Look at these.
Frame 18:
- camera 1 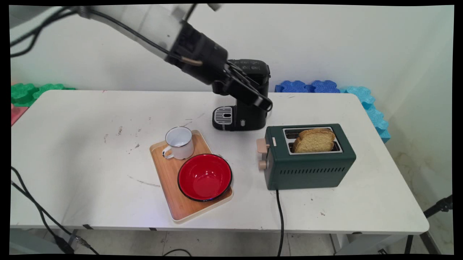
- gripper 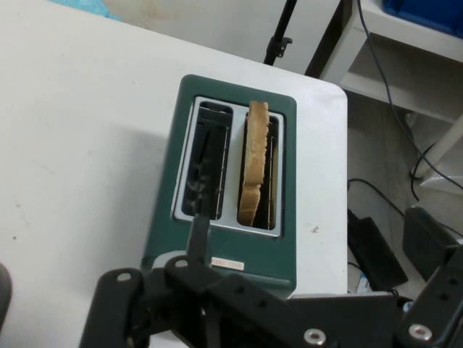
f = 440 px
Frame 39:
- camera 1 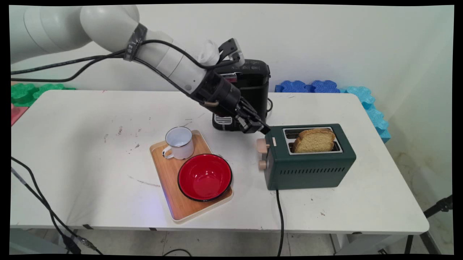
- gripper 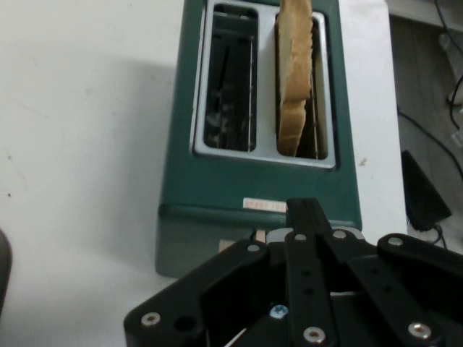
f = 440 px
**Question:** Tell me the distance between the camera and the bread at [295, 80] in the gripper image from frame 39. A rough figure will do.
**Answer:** Around 26 centimetres

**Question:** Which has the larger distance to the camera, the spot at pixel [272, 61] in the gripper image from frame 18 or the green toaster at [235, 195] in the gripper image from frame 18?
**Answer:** The spot at pixel [272, 61] in the gripper image from frame 18

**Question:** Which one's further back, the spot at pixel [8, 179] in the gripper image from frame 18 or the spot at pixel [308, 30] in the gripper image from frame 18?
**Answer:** The spot at pixel [308, 30] in the gripper image from frame 18

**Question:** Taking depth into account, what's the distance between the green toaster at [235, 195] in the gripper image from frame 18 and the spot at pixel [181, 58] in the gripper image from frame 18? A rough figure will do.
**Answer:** Around 37 centimetres

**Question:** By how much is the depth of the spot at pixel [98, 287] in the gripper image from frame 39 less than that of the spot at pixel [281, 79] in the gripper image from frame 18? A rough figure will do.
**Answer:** 34 centimetres

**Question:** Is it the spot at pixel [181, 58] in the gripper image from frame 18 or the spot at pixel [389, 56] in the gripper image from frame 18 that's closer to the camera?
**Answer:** The spot at pixel [181, 58] in the gripper image from frame 18

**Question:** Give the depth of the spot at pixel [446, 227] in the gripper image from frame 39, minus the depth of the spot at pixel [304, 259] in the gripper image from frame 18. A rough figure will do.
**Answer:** 57 centimetres

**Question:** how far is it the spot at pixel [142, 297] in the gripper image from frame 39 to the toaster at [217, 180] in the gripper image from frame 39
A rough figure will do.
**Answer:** Around 17 centimetres

